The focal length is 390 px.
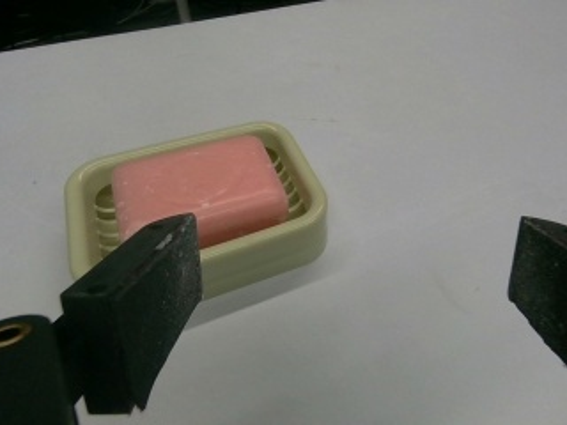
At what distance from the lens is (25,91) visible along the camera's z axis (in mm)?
304

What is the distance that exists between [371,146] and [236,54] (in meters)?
0.154

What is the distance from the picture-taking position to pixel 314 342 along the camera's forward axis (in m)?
0.182

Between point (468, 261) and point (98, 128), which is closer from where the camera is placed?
point (468, 261)

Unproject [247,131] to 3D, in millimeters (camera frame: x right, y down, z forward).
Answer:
(-21, -47, 229)

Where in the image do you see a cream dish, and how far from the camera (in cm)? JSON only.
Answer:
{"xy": [310, 239], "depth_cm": 19.6}

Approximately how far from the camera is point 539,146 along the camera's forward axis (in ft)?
0.869

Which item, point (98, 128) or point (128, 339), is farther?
point (98, 128)

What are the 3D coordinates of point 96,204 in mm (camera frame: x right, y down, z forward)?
(-98, -4, 212)

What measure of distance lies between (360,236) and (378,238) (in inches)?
0.41

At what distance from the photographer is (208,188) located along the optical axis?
0.184 m

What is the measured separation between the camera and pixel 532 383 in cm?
16.7

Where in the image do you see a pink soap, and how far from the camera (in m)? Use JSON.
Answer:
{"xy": [201, 188], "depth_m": 0.184}

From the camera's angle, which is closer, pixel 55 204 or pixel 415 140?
pixel 55 204

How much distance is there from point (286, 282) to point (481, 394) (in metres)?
0.105

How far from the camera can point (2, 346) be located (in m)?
0.062

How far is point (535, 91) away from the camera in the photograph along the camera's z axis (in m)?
0.308

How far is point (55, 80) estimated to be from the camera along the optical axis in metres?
0.313

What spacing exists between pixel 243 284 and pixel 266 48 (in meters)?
0.233
